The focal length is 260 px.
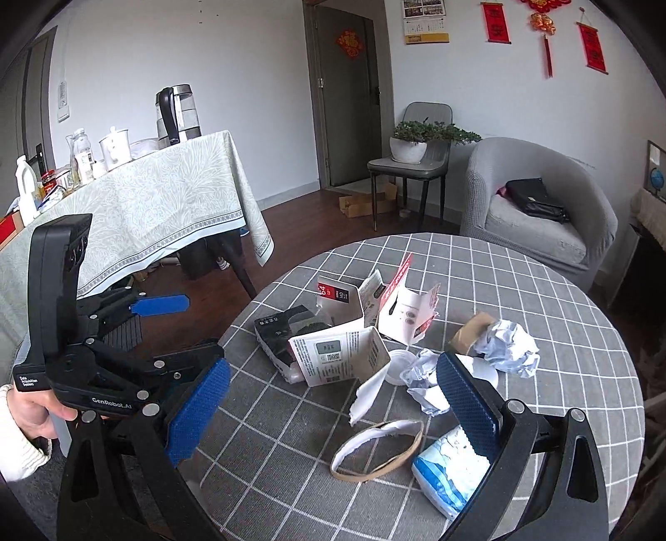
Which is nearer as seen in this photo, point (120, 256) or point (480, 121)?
point (120, 256)

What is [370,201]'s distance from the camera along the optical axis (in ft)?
5.899

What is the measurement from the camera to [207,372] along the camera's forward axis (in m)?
0.090

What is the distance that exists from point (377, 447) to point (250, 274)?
1.246 meters

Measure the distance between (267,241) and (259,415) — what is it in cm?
64.1

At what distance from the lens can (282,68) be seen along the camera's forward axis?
5.182 ft

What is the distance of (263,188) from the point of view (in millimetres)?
2041

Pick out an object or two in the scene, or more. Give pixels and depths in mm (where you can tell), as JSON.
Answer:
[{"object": "torn brown cardboard ring", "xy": [378, 450]}, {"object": "blue-and-white plastic tissue pack", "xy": [449, 479], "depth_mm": 106}]

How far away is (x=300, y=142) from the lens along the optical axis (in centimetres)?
207.7

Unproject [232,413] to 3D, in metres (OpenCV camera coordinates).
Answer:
(-0.078, 0.105, 0.171)

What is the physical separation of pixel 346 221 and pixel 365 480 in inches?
67.17

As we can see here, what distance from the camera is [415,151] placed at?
1.252m

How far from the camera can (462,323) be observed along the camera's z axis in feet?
0.756

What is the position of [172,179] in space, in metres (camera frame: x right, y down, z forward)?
(-0.410, -0.259, 0.528)

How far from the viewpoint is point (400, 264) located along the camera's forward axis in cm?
32.1

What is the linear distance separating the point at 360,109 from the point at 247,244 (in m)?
1.895

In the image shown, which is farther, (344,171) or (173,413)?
(344,171)

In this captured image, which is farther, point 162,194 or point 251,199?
point 251,199
